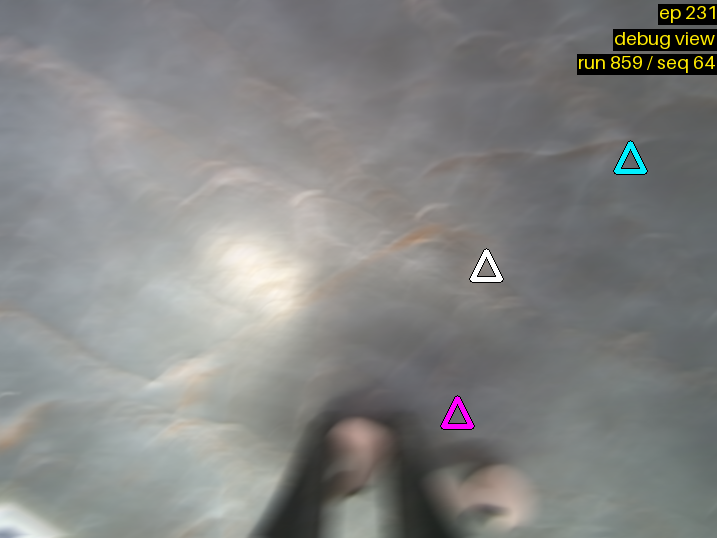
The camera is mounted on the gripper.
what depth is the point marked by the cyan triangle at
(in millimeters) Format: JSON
{"estimate_mm": 76}
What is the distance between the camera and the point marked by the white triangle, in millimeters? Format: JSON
{"estimate_mm": 84}
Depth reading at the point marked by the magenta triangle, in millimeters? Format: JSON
{"estimate_mm": 95}
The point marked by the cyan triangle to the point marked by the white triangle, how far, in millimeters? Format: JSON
{"estimate_mm": 43}
